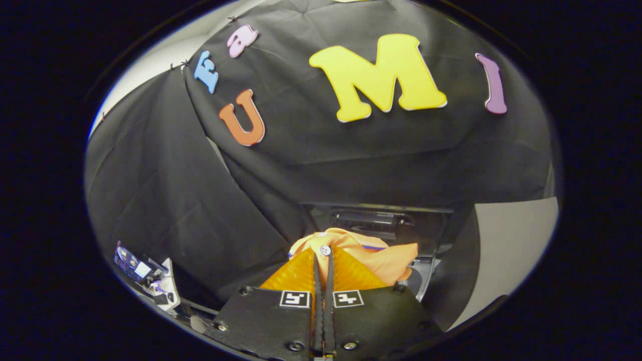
**Can you tell me whether point (x=426, y=198) or point (x=276, y=94) is closer to the camera?**
Point (x=276, y=94)

**How far from the camera would you say point (x=290, y=106) is? Roughly is fine.**
53 centimetres

**Point (x=262, y=72) or point (x=231, y=207), farther from camera?**
Point (x=231, y=207)

**So how far away from us is point (x=293, y=121) in this picture? Roughly is fine.**
58 centimetres

**Point (x=290, y=106) to point (x=293, y=121), how far? Roughly is fine.**
7 centimetres

**Distance of point (x=208, y=258) from the lens? Roughly is fine.**
76 centimetres

